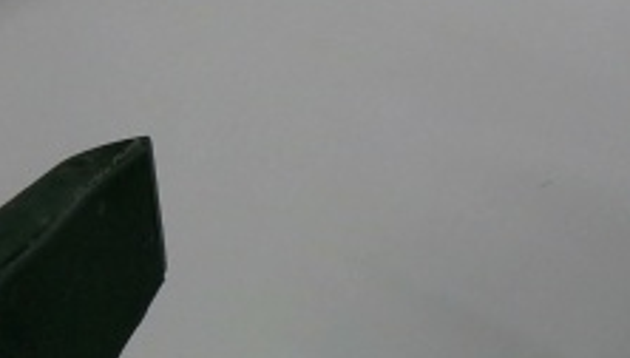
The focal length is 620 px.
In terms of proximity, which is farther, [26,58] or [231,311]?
[26,58]

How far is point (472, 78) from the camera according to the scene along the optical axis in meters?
0.289

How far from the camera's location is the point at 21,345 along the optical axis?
0.224ft

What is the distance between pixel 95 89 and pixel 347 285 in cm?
18.9

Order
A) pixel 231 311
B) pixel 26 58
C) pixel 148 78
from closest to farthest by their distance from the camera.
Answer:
pixel 231 311 < pixel 148 78 < pixel 26 58

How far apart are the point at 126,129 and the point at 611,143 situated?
224 millimetres

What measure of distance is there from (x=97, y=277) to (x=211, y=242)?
0.173 metres

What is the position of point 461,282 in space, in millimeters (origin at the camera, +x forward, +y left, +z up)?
(218, -52, -36)

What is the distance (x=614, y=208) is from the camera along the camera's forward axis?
0.224 m

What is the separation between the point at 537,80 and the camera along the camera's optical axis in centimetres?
27.9

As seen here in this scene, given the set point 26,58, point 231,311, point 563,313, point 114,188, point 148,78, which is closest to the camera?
point 114,188

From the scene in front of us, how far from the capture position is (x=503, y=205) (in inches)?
9.27

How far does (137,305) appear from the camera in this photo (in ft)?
0.300

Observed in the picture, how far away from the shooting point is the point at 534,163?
0.808 feet

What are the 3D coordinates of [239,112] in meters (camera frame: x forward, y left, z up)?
(0.302, 0.035, 0.033)

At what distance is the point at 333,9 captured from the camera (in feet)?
1.155

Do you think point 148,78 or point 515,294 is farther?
point 148,78

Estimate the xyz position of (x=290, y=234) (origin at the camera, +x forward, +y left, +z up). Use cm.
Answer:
(24.7, 0.8, -2.1)

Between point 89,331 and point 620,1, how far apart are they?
1.046ft

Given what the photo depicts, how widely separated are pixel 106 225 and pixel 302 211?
17.3cm

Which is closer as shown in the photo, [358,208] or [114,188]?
[114,188]

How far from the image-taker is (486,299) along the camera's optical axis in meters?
0.211
